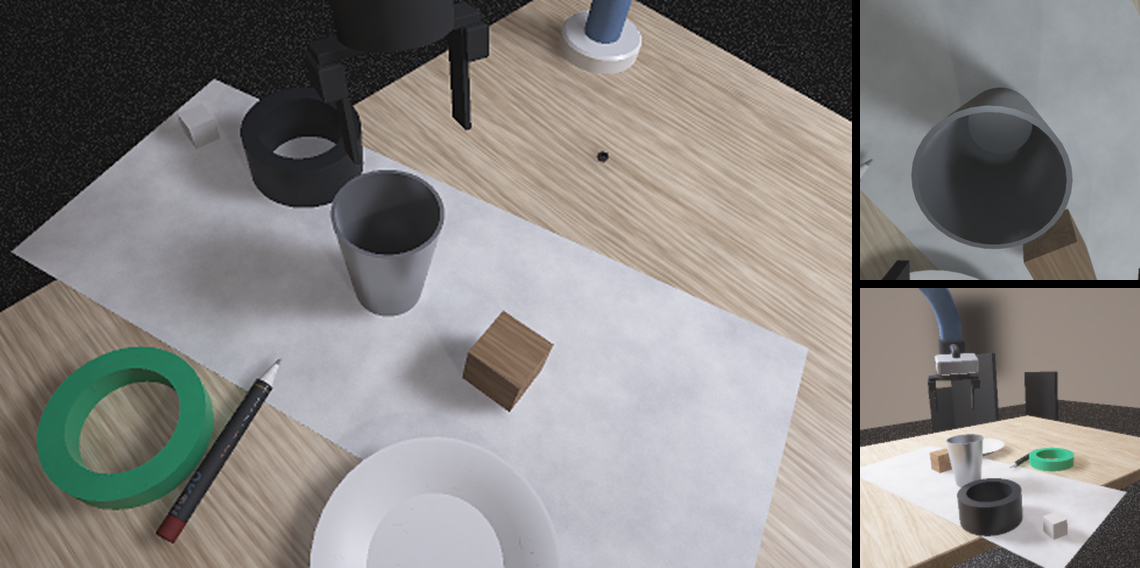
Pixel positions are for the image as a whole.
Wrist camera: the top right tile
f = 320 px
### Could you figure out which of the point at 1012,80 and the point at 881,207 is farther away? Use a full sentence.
Ranking the point at 1012,80 and the point at 881,207 by depth, the farther comes out as the point at 881,207.

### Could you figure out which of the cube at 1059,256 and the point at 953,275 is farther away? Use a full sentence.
Ranking the cube at 1059,256 and the point at 953,275 by depth, the farther comes out as the point at 953,275.

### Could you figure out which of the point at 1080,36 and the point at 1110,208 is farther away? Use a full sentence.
Ranking the point at 1080,36 and the point at 1110,208 by depth, the farther comes out as the point at 1110,208.

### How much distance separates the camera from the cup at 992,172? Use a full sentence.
The z-distance from the camera to the cup at 992,172 is 0.234 meters.

